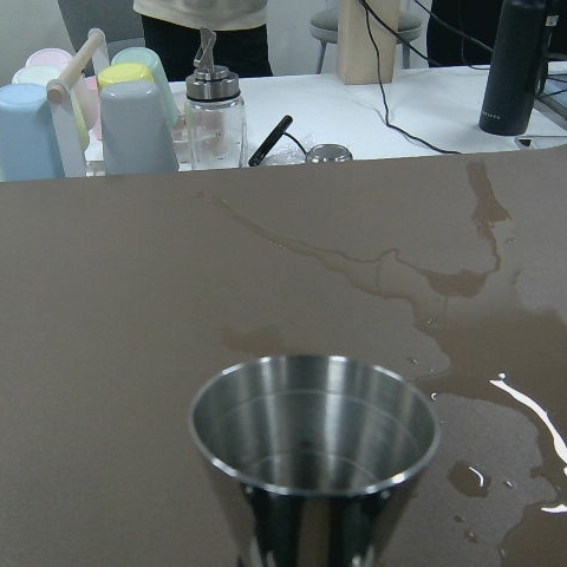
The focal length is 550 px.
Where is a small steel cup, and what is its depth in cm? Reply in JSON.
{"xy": [314, 443], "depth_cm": 21.1}
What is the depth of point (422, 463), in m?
0.166
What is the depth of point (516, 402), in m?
0.266
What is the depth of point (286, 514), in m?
0.156
